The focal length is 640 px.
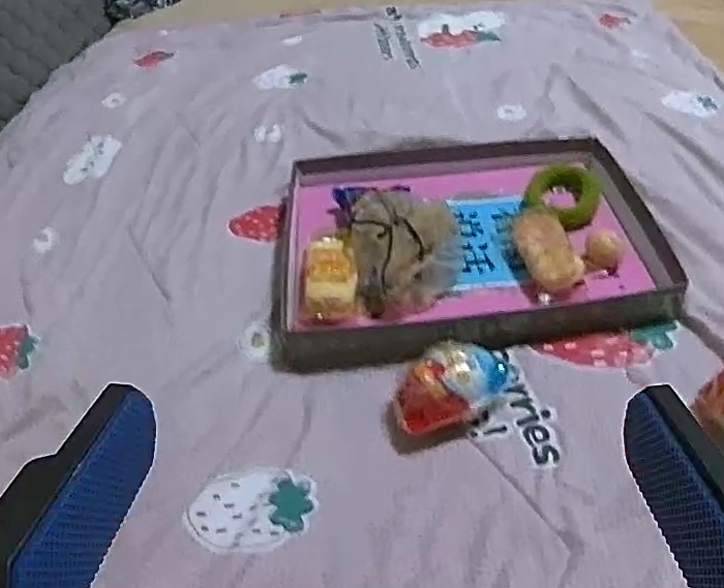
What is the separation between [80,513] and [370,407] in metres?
0.342

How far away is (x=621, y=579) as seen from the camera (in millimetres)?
299

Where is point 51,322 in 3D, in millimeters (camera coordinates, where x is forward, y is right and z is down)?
(485, -256, 30)

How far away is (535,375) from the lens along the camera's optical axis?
430mm

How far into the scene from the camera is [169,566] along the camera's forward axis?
33.2 centimetres

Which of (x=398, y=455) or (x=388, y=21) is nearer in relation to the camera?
(x=398, y=455)

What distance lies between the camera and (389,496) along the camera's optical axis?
0.366 m

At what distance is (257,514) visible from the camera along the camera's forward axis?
1.176 ft

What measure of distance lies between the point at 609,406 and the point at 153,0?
1.227 metres

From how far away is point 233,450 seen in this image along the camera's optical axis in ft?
1.299

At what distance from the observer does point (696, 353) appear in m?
0.422

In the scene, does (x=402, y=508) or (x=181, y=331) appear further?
(x=181, y=331)

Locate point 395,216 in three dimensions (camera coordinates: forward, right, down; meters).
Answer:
(0.493, 0.026, -0.060)

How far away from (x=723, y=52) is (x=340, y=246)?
73.1cm

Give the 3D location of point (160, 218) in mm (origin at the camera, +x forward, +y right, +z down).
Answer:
(593, -194, -69)

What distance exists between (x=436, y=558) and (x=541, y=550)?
5.7cm

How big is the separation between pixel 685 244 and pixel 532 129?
229mm

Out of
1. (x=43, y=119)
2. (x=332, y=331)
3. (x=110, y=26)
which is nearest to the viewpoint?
(x=332, y=331)

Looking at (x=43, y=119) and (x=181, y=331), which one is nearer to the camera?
(x=181, y=331)

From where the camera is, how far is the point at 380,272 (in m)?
0.479

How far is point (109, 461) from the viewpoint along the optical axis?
10.1 centimetres

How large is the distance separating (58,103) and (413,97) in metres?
0.492

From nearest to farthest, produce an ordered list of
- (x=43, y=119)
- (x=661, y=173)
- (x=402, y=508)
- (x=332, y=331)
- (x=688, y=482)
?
(x=688, y=482) < (x=402, y=508) < (x=332, y=331) < (x=661, y=173) < (x=43, y=119)
